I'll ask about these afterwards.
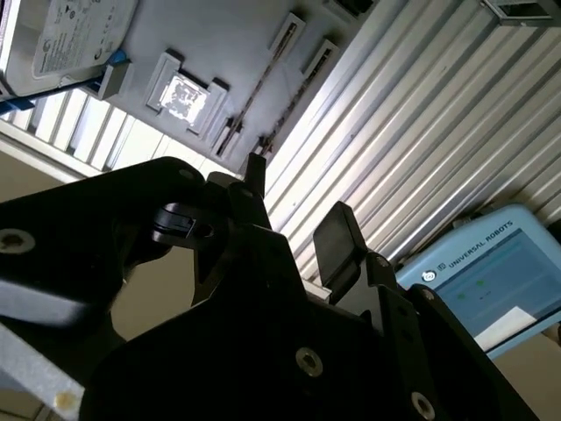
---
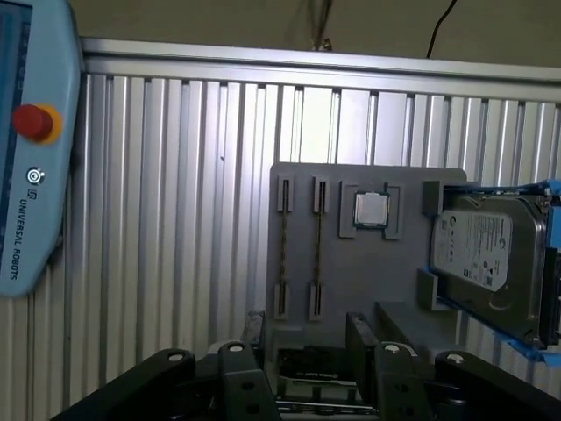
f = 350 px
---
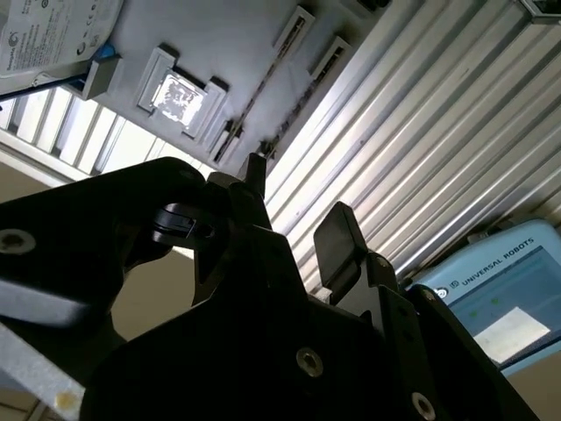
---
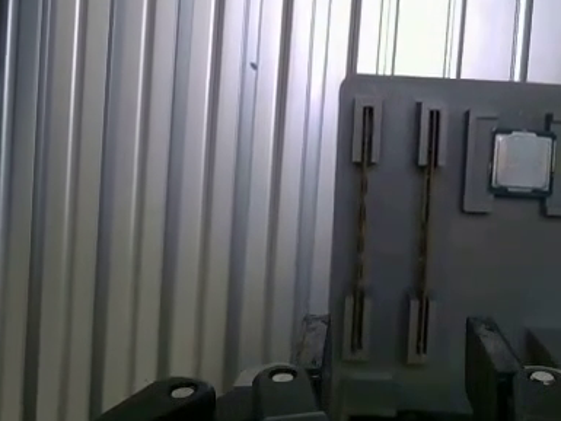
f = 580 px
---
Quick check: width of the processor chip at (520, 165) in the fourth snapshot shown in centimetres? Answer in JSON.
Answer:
{"result_cm": 3.4}
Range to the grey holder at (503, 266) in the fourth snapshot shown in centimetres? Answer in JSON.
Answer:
{"result_cm": 33.5}
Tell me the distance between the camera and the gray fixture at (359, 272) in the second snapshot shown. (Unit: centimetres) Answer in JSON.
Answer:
{"result_cm": 36.6}
